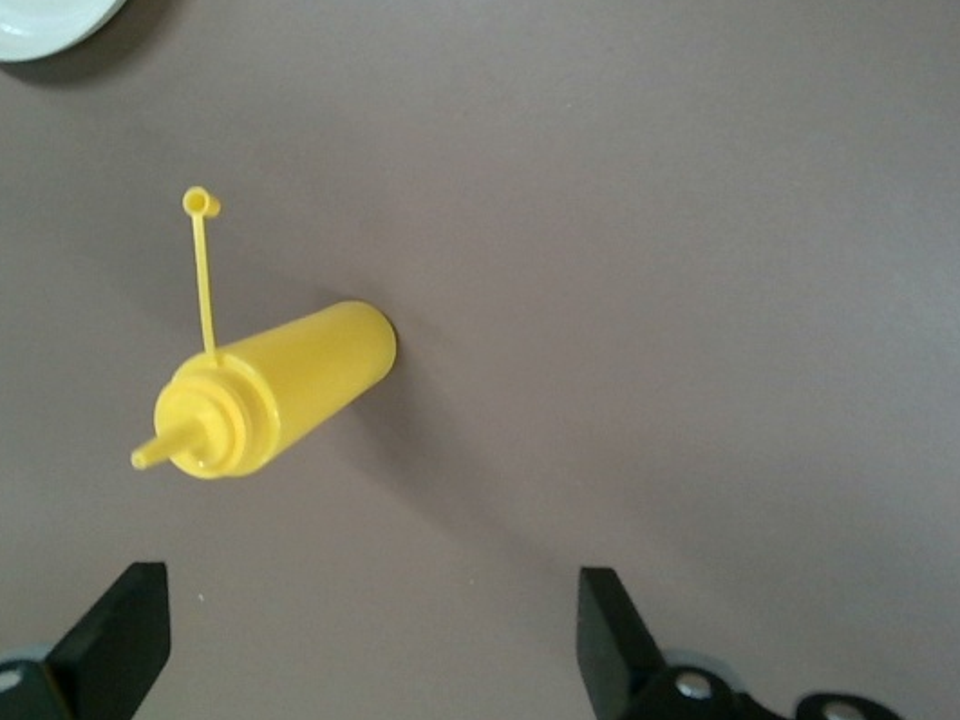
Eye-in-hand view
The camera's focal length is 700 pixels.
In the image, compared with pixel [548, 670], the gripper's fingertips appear higher.
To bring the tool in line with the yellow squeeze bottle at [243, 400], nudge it left.
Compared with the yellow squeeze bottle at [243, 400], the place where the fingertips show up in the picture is lower.
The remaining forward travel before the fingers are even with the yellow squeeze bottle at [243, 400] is 0.08 m.
